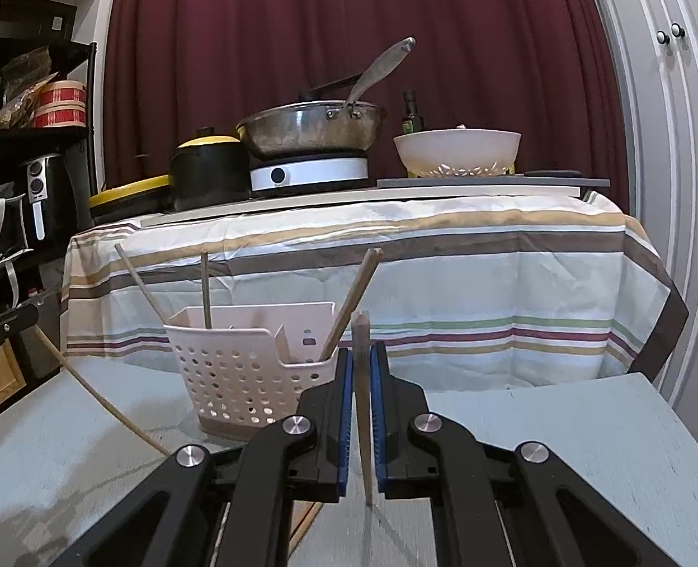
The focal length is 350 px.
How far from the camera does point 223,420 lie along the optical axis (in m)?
0.356

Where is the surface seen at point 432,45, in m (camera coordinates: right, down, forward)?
(0.238, -0.694, 0.801)

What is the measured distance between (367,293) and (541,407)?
285 millimetres

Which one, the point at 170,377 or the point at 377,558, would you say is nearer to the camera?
the point at 377,558

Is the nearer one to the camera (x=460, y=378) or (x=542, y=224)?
(x=542, y=224)

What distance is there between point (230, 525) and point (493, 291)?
0.464m

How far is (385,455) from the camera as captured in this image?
0.070m

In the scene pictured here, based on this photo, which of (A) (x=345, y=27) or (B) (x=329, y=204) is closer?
(B) (x=329, y=204)

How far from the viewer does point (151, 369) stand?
0.515m

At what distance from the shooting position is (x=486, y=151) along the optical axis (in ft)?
1.579

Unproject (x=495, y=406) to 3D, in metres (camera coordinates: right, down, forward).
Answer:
(0.173, 0.147, 0.361)

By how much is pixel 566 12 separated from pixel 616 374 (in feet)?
2.872

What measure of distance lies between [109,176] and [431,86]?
1.179 metres

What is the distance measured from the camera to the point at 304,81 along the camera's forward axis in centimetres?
93.2

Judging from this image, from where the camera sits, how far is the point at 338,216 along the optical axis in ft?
1.674

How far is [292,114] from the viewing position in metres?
0.548

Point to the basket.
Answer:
(245, 370)

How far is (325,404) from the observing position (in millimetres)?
88
